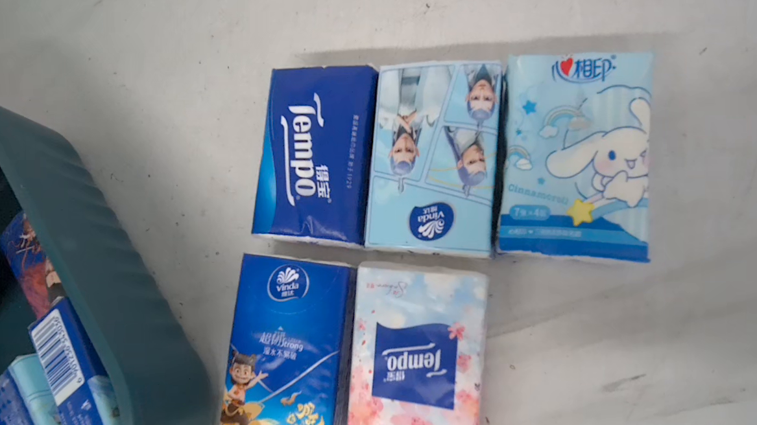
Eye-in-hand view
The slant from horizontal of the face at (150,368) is 78°.
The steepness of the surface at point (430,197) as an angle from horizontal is 2°.
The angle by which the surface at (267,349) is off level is 1°.
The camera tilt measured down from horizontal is 71°.
